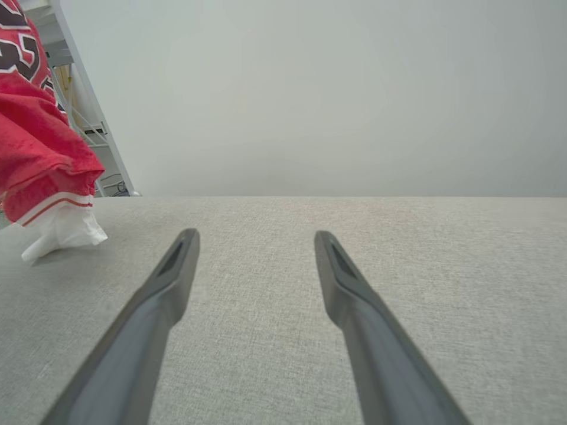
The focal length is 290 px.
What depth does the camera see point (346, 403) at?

Somewhere near 0.183 m.

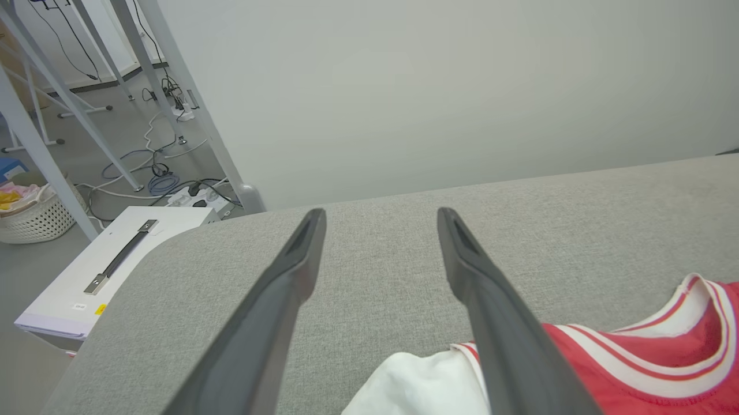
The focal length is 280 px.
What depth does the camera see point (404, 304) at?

Somewhere near 0.244 m.

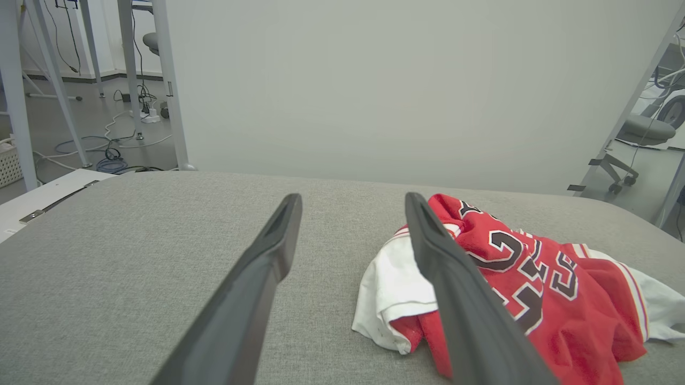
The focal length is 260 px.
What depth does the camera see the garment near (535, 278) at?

Somewhere near 0.227 m.

